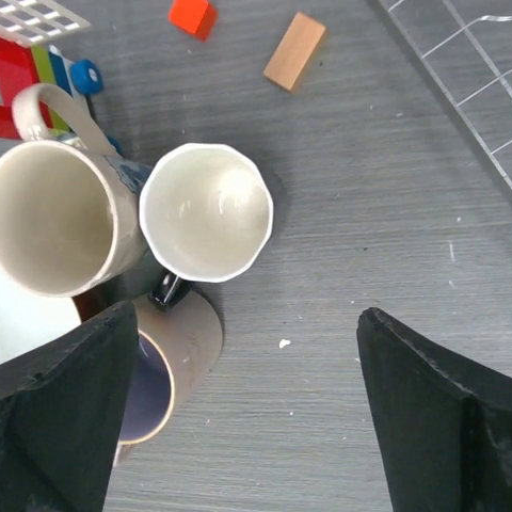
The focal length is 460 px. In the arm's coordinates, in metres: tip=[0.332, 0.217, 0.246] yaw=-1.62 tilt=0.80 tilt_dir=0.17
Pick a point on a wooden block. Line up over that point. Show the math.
Wooden block: at (303, 37)
Spot straight below the gripper: (315, 255)
Error right in the picture ≈ -0.007 m
Error up in the picture ≈ 0.161 m
Picture right, in the arm's axes = (cos(yaw), sin(yaw)) = (cos(-1.62), sin(-1.62)) = (-0.049, -0.999)
Picture up, in the arm's axes = (-sin(yaw), cos(yaw)) = (0.999, -0.049)
Move = error right * picture right + error up * picture up = -0.007 * (-0.049, -0.999) + 0.161 * (0.999, -0.049) = (0.161, -0.001) m
New position = tip + move = (0.332, 0.217) + (0.161, -0.001) = (0.493, 0.216) m
Length of the move = sqrt(0.161^2 + (-0.001)^2) = 0.161 m
Lined up to begin with (within 0.02 m)? 0.161 >= 0.02, so no
